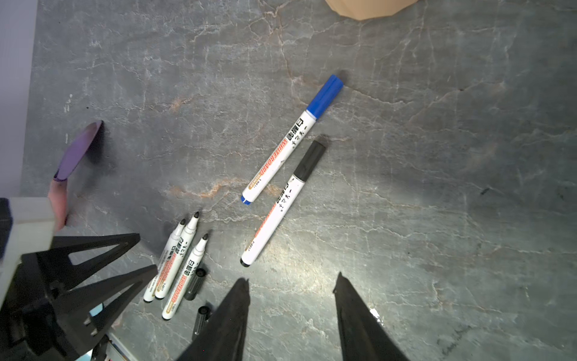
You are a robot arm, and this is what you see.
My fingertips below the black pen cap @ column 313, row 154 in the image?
yes
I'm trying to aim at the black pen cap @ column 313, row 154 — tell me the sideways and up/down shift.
right by 21 mm and up by 23 mm
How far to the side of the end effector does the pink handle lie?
left by 372 mm
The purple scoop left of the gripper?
yes
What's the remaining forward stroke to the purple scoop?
228 mm
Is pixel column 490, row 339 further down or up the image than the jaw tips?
down
